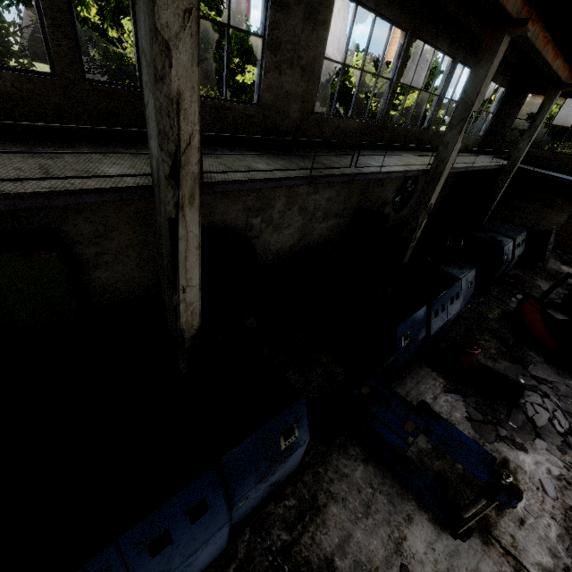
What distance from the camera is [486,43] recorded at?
7.64 metres

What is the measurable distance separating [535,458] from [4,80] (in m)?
11.6

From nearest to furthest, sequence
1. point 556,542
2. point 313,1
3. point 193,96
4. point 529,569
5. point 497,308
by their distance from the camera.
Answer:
point 193,96 → point 529,569 → point 556,542 → point 313,1 → point 497,308

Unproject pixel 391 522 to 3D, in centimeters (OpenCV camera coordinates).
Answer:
(170, 384, 464)

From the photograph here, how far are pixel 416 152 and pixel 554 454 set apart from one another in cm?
1203

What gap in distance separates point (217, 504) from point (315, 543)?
2.02 m

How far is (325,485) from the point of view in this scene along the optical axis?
4.92 meters

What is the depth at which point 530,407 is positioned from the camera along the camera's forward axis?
22.3 feet

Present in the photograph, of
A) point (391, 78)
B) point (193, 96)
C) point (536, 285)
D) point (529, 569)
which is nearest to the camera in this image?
point (193, 96)

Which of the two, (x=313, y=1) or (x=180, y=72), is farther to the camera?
(x=313, y=1)

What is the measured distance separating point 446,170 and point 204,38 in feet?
42.5

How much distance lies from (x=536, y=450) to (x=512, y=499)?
358cm

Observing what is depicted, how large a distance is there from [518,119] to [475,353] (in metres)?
18.5

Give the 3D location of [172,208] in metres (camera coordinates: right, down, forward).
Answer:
(-1.51, -1.03, 3.83)

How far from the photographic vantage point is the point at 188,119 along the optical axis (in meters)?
3.36

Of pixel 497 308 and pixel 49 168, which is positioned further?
pixel 497 308

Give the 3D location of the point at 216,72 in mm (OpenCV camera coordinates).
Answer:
(-3328, -10242, 13742)

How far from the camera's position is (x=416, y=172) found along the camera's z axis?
9336 mm

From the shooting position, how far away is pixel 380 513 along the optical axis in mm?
4719

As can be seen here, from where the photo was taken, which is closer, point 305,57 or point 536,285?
point 305,57

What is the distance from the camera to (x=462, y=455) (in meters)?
4.06

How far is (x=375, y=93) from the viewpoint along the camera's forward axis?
714 inches

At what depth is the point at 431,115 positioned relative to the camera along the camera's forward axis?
12898 mm
